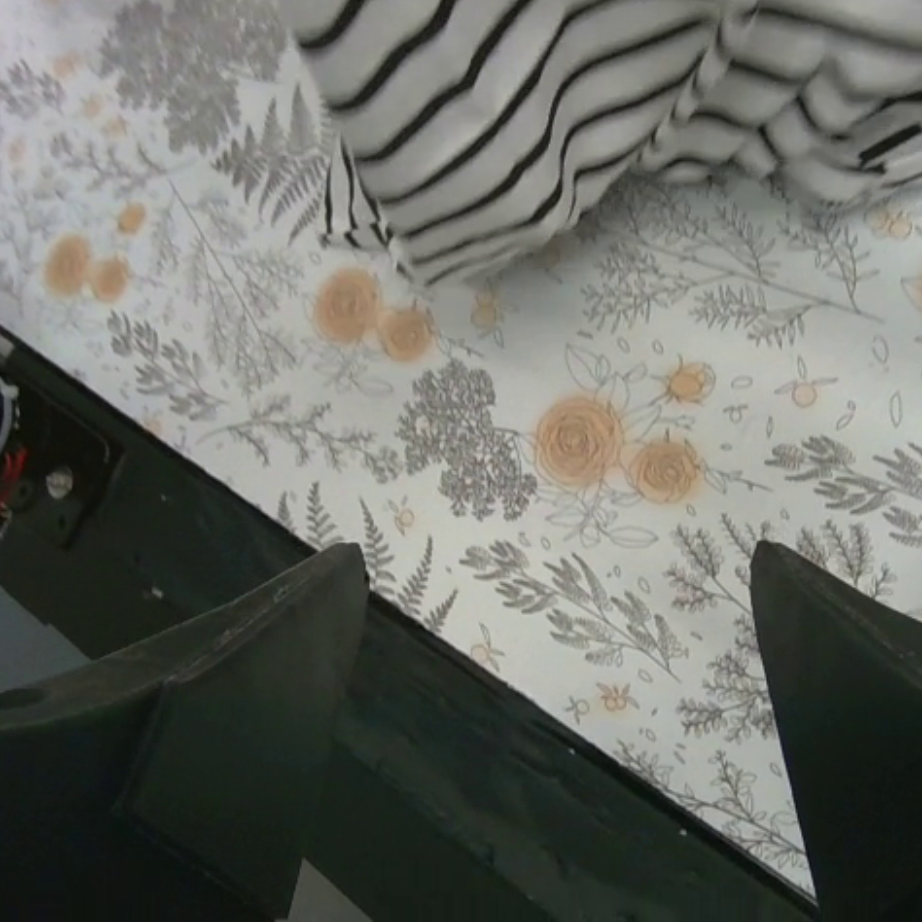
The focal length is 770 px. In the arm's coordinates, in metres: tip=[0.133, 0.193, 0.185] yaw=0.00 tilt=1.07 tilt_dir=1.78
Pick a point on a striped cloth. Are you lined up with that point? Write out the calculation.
Striped cloth: pixel (489, 106)
Where the gripper would land if it went straight down: (715, 576)
Offset right in the image ≈ -0.040 m
Offset up in the image ≈ 0.137 m
Image right, in the arm's axes = (cos(yaw), sin(yaw)) = (cos(0.00), sin(0.00)) = (1.000, 0.000)
Image up, in the arm's axes = (-sin(yaw), cos(yaw)) = (0.000, 1.000)
Move = offset right × image right + offset up × image up = -0.040 × (1.000, 0.000) + 0.137 × (0.000, 1.000) = (-0.040, 0.137) m
Goal = tip + move = (0.133, 0.193) + (-0.040, 0.137) = (0.093, 0.330) m
Length of the move = √((-0.040)² + 0.137²) = 0.143 m
Lined up (within 0.02 m)? 0.143 ≥ 0.02, so no
